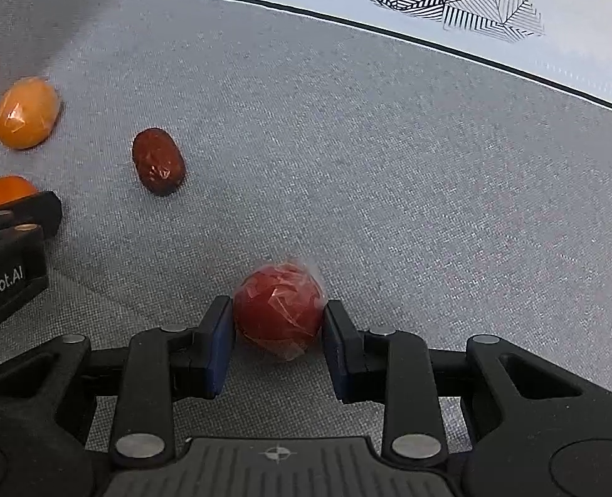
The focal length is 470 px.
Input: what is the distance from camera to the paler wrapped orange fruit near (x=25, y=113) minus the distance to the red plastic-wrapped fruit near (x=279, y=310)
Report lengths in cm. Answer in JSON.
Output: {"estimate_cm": 7.1}
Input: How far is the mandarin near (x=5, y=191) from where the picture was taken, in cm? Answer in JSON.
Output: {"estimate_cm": 16.7}
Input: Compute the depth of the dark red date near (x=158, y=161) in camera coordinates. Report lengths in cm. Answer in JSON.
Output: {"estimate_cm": 19.1}
